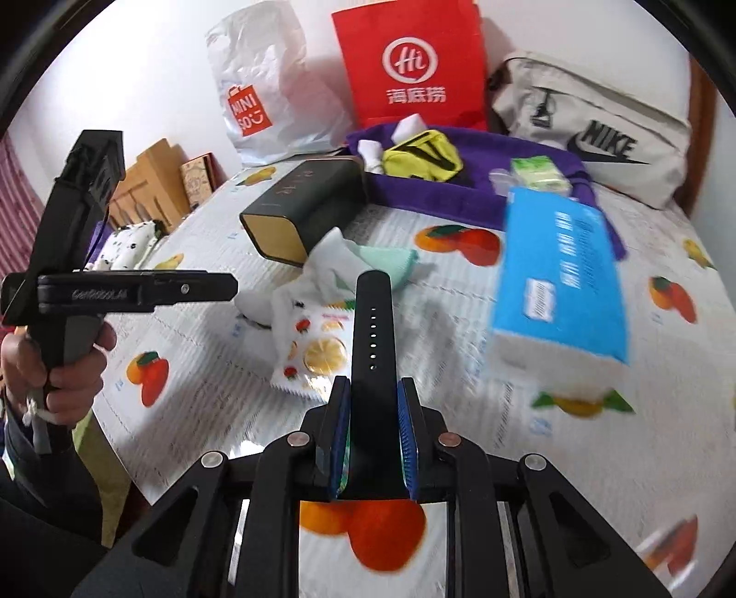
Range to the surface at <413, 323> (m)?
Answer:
0.208m
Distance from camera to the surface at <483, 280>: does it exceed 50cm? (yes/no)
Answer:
no
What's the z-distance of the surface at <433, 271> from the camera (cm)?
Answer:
23.7cm
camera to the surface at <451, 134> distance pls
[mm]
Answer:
373mm
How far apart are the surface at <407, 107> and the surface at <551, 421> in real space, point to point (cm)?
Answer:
48.0cm
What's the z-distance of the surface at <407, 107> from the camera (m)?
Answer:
0.382m
